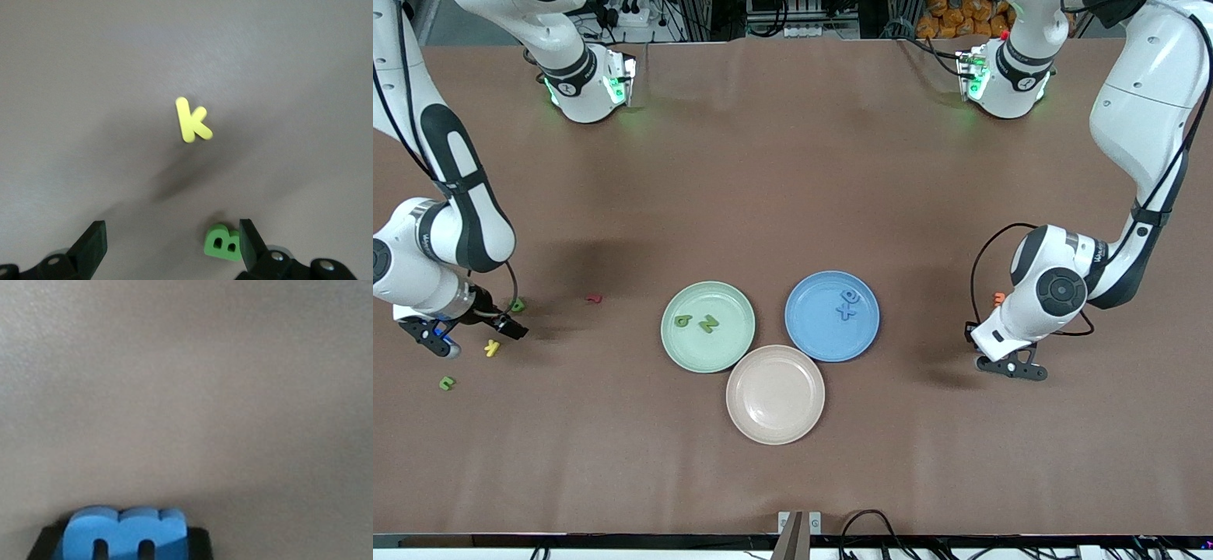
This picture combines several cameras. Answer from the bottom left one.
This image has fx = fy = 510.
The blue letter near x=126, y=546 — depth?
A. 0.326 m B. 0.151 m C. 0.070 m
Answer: B
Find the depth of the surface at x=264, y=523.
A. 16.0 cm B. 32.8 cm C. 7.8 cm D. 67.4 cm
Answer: A
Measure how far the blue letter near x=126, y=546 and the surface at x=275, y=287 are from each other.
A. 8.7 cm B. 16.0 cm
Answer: A
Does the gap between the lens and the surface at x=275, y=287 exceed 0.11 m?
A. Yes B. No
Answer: A
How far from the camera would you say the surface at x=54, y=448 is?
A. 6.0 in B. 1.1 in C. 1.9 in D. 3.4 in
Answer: A
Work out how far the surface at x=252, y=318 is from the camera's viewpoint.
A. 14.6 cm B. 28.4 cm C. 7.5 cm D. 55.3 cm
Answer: A
